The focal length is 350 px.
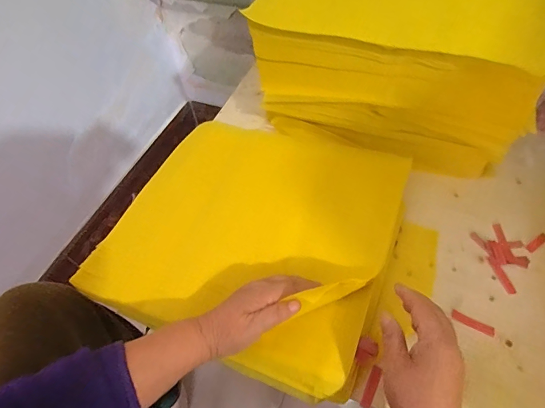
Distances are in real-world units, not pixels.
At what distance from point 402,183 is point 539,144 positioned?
242mm

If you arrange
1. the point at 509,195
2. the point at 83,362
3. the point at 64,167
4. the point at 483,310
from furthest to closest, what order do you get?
the point at 64,167
the point at 509,195
the point at 483,310
the point at 83,362

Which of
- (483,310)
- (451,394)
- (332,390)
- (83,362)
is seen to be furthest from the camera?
(483,310)

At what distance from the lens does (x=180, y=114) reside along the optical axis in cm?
114.1

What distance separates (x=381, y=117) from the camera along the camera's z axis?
0.51 meters

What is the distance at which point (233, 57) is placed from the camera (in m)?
1.02

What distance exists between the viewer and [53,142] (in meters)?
0.78

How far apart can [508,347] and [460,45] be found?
0.35m

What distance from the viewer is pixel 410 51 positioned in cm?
40.7

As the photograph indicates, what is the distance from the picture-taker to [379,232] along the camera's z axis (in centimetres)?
44.7

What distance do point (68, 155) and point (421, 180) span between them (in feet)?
2.50

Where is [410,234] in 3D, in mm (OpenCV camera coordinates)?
(193, 42, 481)

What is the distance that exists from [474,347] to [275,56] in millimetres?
443

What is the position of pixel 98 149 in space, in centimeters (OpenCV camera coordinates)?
(-44.0, -13.8, 89.7)

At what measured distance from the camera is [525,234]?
468mm

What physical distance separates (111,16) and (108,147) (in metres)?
0.31

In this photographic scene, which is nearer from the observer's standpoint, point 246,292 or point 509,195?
point 246,292

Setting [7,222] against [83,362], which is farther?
[7,222]

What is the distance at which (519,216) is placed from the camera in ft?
1.59

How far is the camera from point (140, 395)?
12.16 inches

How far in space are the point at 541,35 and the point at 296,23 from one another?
280mm

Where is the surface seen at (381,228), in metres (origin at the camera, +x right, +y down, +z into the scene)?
(0.142, 0.032, 0.449)
